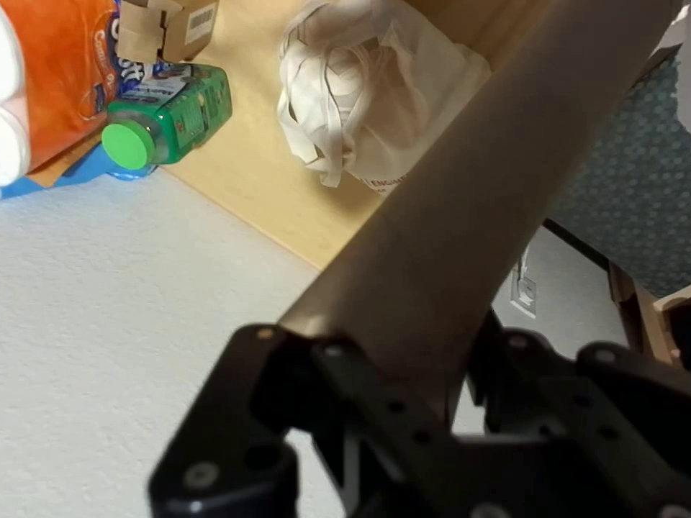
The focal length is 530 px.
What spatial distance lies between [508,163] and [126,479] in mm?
606

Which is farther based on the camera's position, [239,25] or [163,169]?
[163,169]

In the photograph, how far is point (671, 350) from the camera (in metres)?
1.10

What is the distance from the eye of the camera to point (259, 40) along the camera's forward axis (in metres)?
0.71

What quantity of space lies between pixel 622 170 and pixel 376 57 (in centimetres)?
62.6

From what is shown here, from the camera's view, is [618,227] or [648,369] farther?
[618,227]

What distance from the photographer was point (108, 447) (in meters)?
0.61

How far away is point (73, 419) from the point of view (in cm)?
61.1

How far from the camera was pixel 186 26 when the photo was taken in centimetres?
64.3

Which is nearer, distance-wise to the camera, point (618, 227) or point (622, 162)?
point (622, 162)

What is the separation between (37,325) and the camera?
25.73 inches

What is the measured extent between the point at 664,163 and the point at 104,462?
3.276ft

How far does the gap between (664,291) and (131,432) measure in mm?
1078

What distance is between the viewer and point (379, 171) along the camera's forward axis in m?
0.62

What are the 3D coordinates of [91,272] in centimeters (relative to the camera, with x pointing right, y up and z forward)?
(-34.7, -1.8, 73.0)

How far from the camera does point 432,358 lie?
0.408 ft

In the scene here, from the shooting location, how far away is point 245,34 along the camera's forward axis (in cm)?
70.7

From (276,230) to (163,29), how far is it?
1.243 feet

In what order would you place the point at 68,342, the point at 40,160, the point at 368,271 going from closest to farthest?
the point at 368,271 < the point at 40,160 < the point at 68,342

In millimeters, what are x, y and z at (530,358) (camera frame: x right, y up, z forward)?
(42, -23, 120)

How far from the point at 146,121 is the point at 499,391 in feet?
1.96

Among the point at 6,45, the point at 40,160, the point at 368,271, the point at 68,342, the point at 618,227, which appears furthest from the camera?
the point at 618,227

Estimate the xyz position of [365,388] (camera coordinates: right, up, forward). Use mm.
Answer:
(4, -27, 108)
